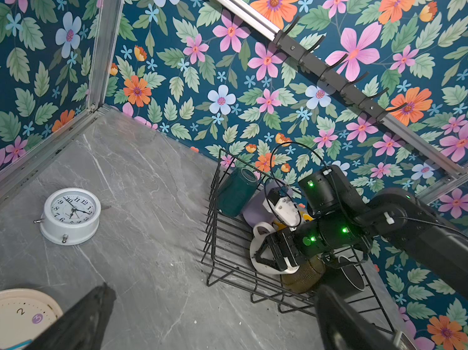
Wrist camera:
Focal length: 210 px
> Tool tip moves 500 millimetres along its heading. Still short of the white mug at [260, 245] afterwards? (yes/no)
No
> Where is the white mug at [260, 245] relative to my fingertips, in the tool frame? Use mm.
It's 112 millimetres to the right, 256 millimetres down and 303 millimetres forward.
